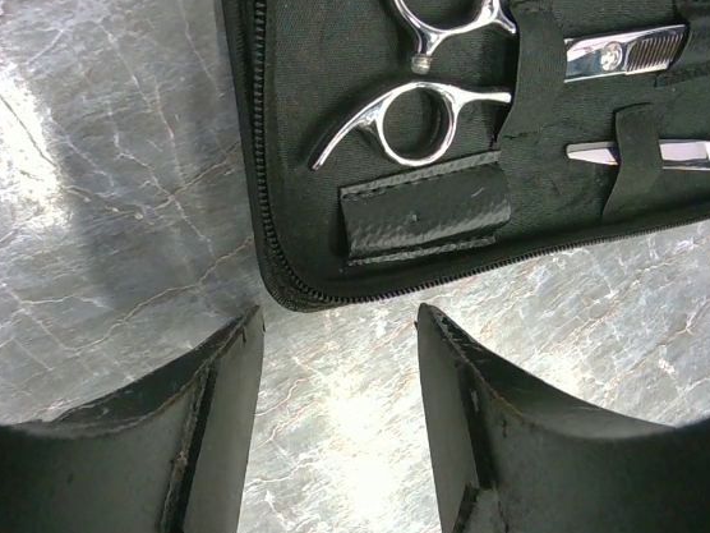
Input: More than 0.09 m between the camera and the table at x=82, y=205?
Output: yes
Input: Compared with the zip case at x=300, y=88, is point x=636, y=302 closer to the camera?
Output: no
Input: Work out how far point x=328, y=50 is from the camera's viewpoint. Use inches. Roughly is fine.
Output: around 5 in
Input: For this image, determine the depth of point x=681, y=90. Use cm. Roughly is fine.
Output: around 18 cm
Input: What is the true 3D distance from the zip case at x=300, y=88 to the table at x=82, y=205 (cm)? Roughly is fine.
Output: around 6 cm
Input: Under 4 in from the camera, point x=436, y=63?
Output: no
